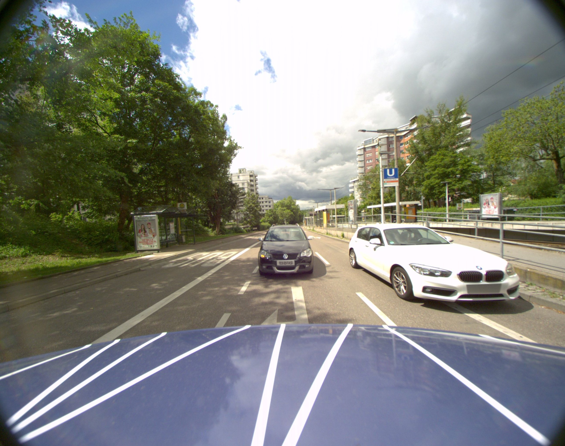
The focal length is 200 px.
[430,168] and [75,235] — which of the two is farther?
[430,168]

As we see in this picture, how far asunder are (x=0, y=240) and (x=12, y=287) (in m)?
7.69

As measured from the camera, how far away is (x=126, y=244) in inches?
541

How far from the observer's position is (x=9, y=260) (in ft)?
29.6

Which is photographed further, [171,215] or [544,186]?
[544,186]

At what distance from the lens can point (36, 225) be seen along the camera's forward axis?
11.5 meters

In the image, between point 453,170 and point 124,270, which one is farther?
point 453,170

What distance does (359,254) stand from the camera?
5742mm

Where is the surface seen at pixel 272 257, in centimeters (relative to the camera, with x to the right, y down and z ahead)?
(-31, 88, 548)

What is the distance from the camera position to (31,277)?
6.90 metres

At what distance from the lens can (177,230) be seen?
18133mm

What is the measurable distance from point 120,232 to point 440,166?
180ft

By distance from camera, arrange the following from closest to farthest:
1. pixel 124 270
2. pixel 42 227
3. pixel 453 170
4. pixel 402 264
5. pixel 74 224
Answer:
pixel 402 264 → pixel 124 270 → pixel 42 227 → pixel 74 224 → pixel 453 170

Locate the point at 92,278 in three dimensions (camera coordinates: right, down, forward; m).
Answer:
(-6.21, 1.74, 6.46)

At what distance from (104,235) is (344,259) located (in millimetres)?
16505

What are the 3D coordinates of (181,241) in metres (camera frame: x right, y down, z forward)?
(-8.44, 1.32, 16.32)

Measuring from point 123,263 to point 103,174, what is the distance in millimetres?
4691

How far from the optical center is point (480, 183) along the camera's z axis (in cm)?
3798

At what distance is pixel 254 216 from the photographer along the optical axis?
46.4 m

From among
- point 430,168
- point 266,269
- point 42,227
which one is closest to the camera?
point 266,269

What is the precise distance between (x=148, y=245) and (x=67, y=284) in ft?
19.3

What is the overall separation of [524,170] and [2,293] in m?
54.9

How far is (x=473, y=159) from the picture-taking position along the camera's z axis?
128 ft
